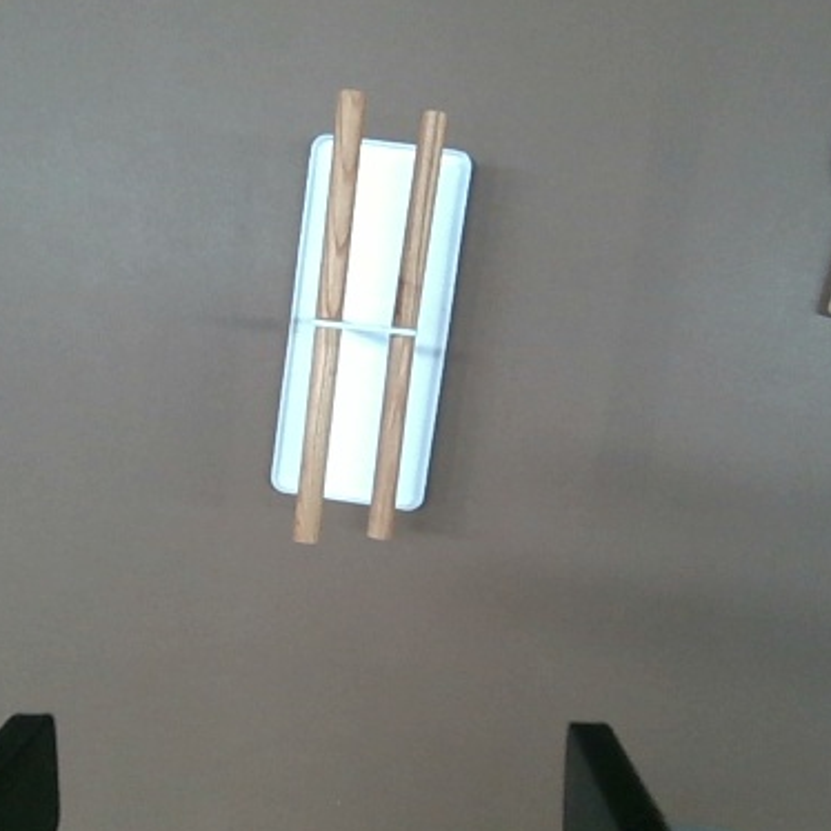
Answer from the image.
Aligning with the white tray at pixel <387, 163>. Lateral correction? Vertical correction in cm? Return JSON. Use signs: + is right and up. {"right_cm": 2.3, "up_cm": 20.6}
What distance is the white tray at pixel <387, 163> from the camera at in cm? Return JSON. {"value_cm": 54.3}
